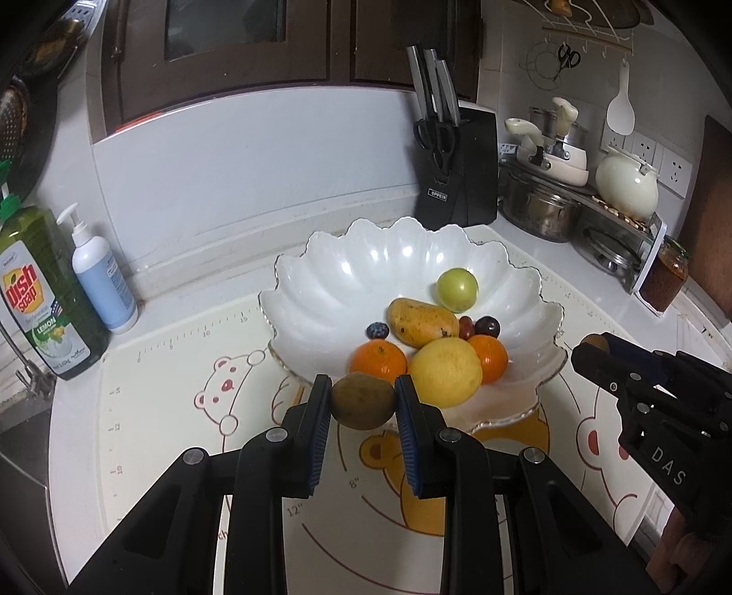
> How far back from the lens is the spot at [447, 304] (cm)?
29.9 centimetres
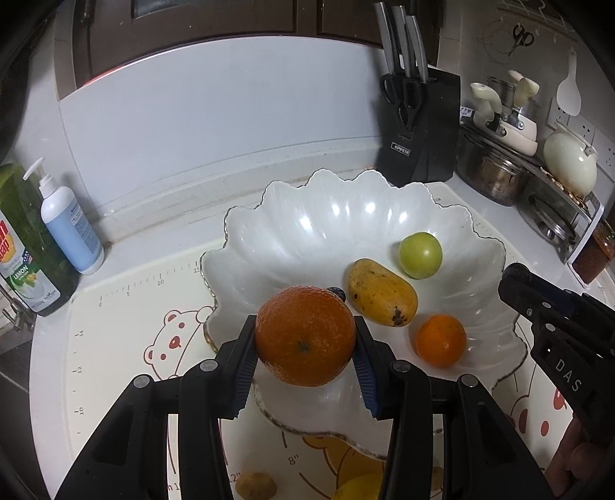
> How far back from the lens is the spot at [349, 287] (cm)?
20.5 centimetres
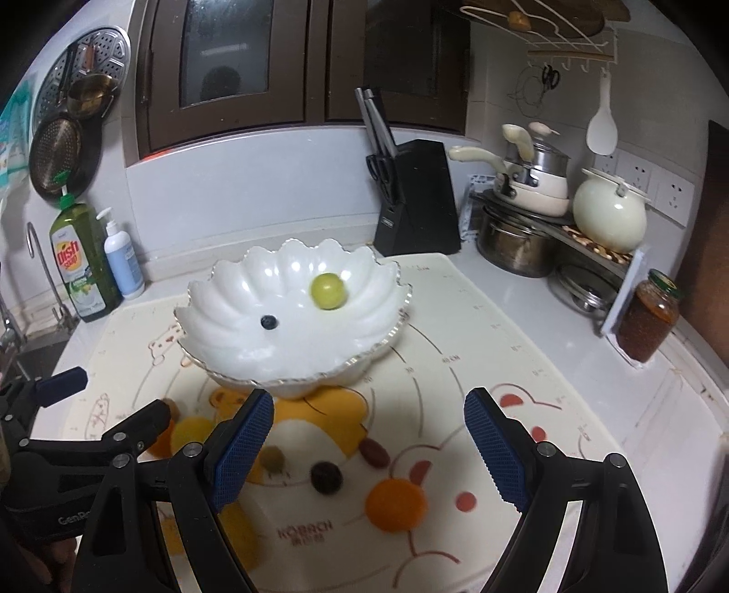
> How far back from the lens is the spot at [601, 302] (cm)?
36.2 centimetres
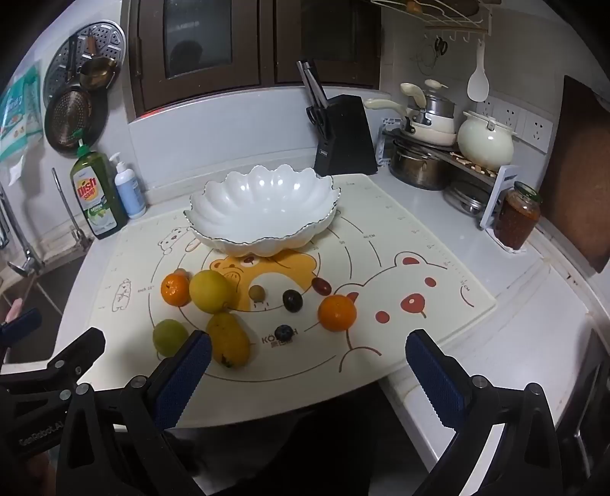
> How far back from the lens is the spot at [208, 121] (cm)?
48.8 centimetres
